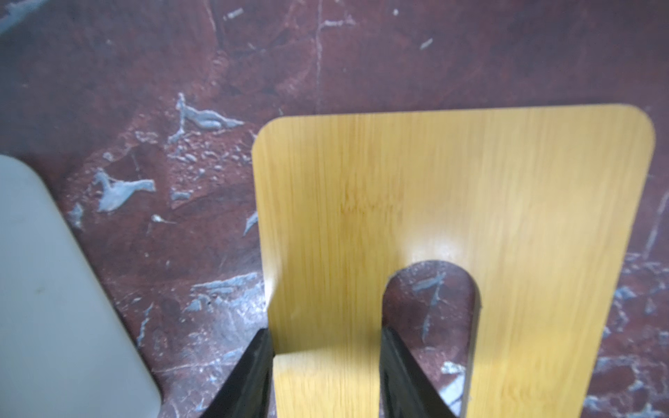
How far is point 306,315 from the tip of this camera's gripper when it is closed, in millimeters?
13

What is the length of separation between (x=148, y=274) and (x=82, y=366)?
3.5 cm

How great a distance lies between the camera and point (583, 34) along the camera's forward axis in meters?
0.070

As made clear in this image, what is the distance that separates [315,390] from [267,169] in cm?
9.2

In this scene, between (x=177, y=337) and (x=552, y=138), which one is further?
(x=177, y=337)

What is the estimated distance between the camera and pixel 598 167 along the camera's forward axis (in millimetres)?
78

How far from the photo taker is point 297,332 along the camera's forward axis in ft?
0.321

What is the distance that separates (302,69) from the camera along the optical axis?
3.02 inches

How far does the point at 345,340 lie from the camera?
97 mm

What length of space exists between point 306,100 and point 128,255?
9.2 centimetres

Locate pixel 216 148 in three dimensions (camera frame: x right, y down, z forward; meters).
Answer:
(-0.040, -0.019, 0.084)

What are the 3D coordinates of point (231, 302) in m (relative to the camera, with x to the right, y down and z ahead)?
(-0.040, 0.038, 0.098)

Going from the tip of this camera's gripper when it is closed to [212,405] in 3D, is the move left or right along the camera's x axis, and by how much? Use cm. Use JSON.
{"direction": "left", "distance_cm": 3.0}

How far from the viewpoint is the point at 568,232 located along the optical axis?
0.272 ft

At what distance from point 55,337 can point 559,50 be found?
0.619 feet

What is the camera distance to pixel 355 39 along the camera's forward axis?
2.91 inches

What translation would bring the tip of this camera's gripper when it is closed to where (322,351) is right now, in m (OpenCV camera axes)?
(-0.003, 0.007, 0.004)

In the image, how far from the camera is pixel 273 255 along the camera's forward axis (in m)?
0.091

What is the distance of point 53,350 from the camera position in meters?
0.082

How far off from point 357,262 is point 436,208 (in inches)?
1.35

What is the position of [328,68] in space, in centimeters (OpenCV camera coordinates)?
(0.0, -4.1, 7.6)

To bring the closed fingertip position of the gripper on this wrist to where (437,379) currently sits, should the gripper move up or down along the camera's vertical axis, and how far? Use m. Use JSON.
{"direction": "down", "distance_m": 0.019}
